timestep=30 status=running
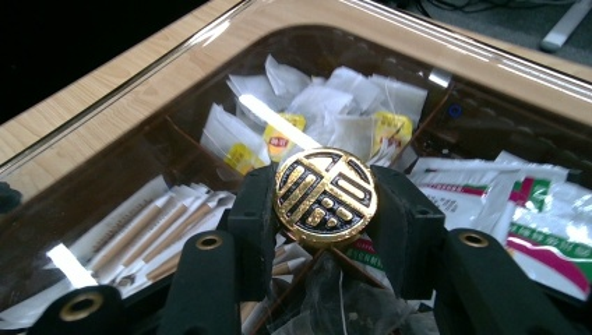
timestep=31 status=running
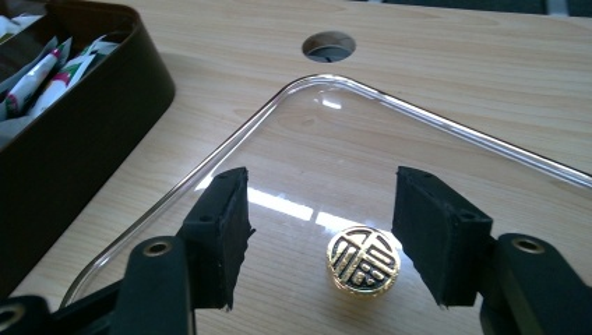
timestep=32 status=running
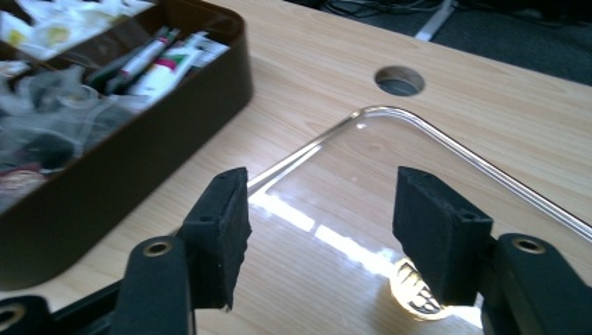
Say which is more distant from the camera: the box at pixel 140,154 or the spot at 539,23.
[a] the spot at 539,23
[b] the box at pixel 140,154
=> [a]
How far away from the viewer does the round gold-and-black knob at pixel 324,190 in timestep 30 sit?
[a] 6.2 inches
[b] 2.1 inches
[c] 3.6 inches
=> [c]
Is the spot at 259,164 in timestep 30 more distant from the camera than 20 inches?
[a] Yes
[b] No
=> [b]
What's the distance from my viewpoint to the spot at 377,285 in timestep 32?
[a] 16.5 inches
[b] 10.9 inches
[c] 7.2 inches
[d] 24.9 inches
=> [c]
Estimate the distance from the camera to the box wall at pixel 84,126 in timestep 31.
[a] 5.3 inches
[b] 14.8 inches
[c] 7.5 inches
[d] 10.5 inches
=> [c]
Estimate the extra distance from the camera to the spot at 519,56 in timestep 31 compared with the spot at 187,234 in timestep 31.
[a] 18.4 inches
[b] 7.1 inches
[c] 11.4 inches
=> [b]
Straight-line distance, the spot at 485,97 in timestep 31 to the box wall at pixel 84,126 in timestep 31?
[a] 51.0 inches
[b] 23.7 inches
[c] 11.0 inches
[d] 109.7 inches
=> [c]
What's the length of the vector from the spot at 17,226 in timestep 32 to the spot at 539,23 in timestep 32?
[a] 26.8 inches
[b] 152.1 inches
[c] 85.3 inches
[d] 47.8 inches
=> [c]
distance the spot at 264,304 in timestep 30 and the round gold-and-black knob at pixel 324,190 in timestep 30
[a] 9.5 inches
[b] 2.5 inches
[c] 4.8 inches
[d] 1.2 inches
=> [b]
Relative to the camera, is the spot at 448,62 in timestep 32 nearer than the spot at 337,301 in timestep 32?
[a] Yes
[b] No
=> [b]
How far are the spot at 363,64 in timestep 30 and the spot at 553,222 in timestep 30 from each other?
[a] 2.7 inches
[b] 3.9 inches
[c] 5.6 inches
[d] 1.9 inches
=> [c]
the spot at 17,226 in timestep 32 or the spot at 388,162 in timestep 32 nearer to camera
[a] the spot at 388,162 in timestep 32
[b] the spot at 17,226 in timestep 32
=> [b]
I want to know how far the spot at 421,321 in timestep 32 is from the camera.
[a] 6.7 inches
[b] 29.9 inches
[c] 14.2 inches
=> [a]
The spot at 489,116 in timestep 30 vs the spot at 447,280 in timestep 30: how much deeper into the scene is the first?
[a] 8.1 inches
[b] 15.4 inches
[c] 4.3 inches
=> [c]
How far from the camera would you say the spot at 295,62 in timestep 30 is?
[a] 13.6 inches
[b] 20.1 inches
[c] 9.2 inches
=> [c]
